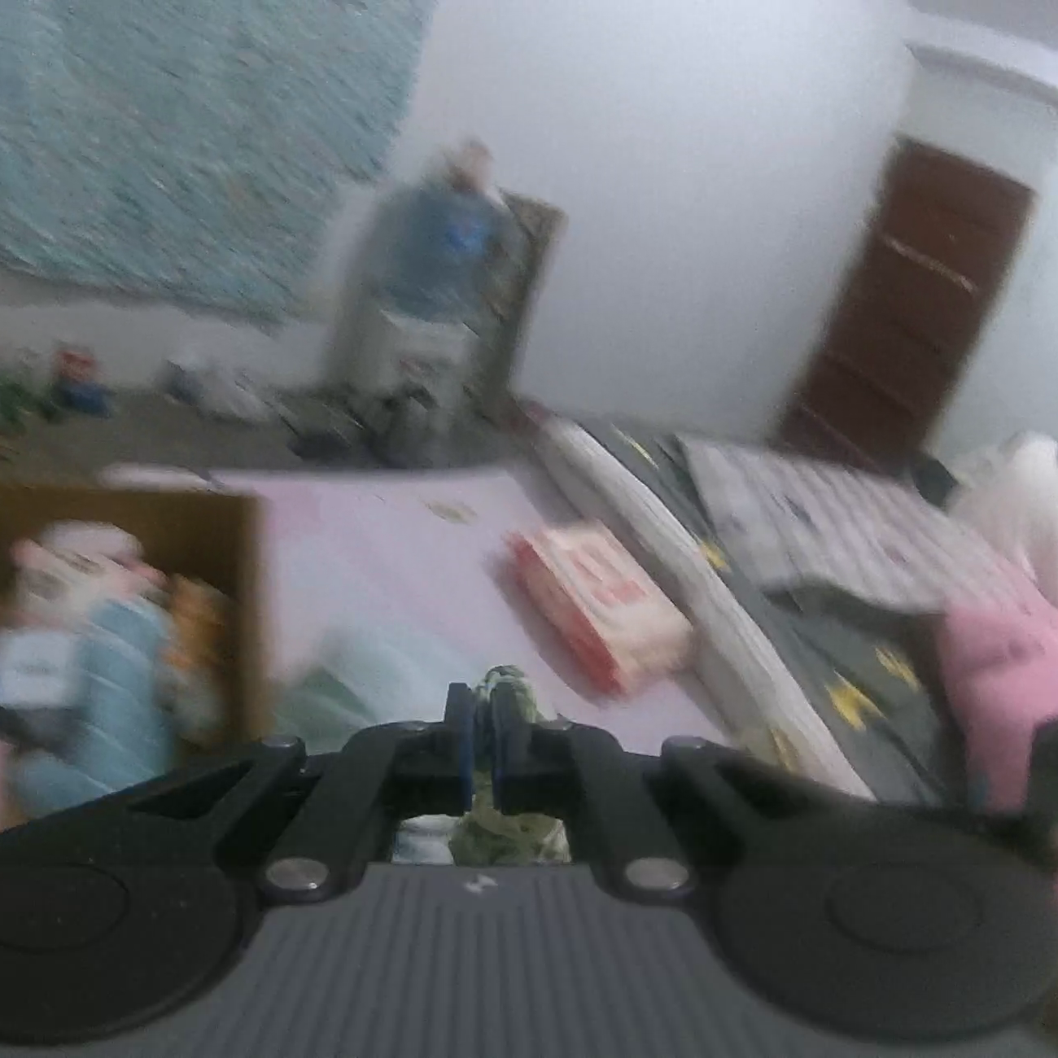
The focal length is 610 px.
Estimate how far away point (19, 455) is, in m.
1.192
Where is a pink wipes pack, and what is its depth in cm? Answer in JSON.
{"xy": [595, 607], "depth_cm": 53.8}
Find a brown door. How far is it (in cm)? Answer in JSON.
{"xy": [912, 300], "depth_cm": 201.1}
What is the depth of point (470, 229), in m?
1.472
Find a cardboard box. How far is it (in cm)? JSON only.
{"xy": [90, 618], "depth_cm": 33.7}
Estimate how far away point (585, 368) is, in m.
2.132
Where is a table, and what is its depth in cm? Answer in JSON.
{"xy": [390, 554], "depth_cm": 59.6}
